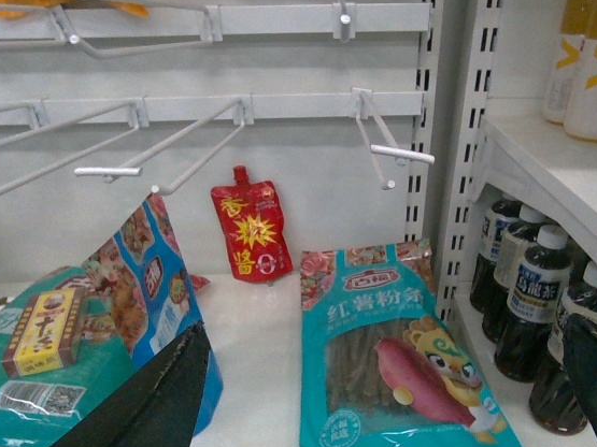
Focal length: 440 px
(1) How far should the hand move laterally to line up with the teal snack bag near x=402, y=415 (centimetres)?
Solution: 4.8 centimetres to the right
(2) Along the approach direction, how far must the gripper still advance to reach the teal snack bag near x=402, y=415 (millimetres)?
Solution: about 193 millimetres
